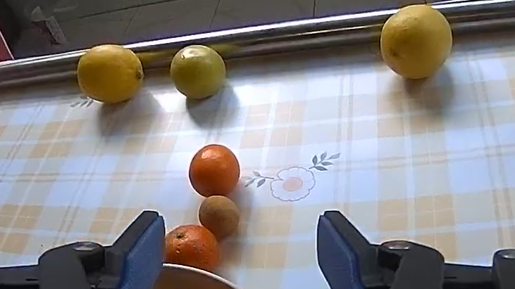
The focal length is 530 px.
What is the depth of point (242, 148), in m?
0.402
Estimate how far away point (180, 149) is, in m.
0.421
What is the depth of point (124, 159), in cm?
43.0
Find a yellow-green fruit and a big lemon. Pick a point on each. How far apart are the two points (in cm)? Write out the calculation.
Yellow-green fruit: pixel (415, 36), depth: about 36.9 cm
Big lemon: pixel (196, 68), depth: about 44.1 cm
Offset across the image: about 16.6 cm
Depth offset = 44.1 - 36.9 = 7.2 cm
Straight-line distance = sqrt(offset across the image^2 + depth offset^2) = sqrt(16.6^2 + 7.2^2) = 18.1 cm
